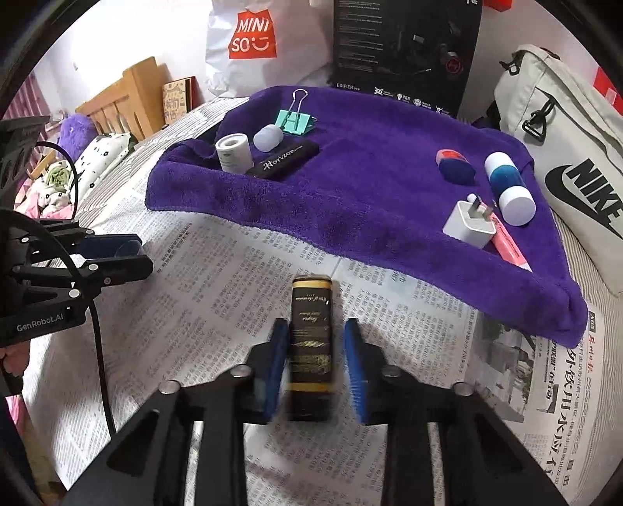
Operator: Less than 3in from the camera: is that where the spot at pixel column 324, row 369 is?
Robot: no
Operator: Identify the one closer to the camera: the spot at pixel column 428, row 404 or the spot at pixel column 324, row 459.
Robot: spot at pixel column 428, row 404
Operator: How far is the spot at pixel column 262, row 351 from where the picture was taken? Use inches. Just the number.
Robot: 3.6
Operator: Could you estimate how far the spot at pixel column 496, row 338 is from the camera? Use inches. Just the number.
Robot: 4.6
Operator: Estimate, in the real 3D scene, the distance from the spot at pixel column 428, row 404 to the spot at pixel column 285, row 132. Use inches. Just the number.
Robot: 10.4
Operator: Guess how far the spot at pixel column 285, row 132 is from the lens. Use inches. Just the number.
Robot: 9.1
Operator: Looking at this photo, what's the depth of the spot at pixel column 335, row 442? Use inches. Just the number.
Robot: 3.6
